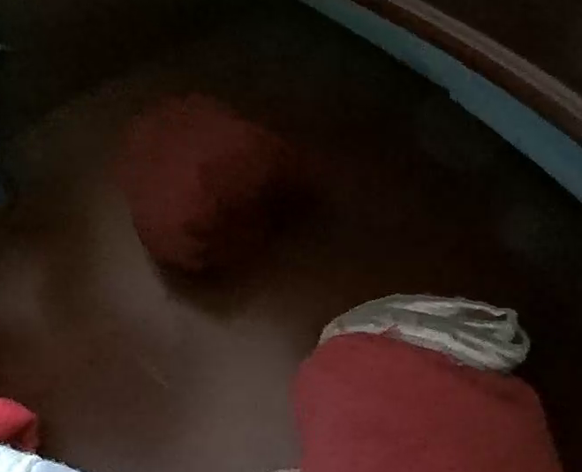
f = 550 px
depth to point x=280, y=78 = 11 inches.
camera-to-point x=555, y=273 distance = 8 inches.
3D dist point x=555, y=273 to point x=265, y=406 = 5 inches.
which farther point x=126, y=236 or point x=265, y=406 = Point x=126, y=236.
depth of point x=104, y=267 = 9 inches.
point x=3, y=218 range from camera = 10 inches.
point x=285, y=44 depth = 12 inches.
